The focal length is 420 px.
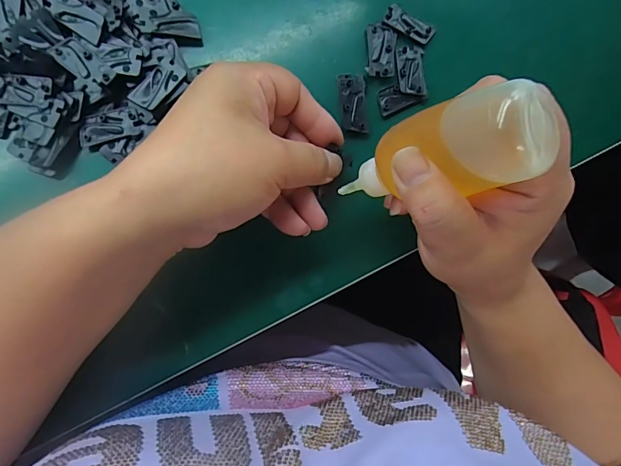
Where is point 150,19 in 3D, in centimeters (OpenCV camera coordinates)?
(-9.4, -12.5, 24.7)

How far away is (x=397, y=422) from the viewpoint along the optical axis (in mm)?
196

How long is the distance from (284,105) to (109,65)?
10.5cm

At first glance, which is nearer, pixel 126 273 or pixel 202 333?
pixel 126 273

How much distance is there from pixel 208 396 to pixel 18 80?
0.21 meters

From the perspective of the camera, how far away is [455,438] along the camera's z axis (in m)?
0.19

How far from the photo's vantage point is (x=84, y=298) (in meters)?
0.19

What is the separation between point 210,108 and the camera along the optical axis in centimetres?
18.8

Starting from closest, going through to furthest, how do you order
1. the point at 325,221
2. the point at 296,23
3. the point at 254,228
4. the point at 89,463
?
the point at 89,463 → the point at 325,221 → the point at 254,228 → the point at 296,23

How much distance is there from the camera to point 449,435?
0.631 ft

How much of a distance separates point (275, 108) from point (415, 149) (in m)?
0.08

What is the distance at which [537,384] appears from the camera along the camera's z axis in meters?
0.25

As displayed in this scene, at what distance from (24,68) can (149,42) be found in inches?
2.73

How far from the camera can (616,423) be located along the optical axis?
0.888 ft

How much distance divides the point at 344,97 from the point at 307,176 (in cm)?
8.4

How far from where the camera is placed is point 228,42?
0.74 meters

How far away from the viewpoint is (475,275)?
0.21 m

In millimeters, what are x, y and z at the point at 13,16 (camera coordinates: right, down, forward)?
(-164, -119, 232)

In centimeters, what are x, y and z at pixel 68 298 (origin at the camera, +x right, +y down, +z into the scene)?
(-10.4, 2.8, 18.1)

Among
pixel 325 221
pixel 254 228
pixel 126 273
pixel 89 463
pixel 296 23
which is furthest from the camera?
pixel 296 23

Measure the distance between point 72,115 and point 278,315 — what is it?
0.17m

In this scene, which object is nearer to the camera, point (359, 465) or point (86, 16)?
point (359, 465)
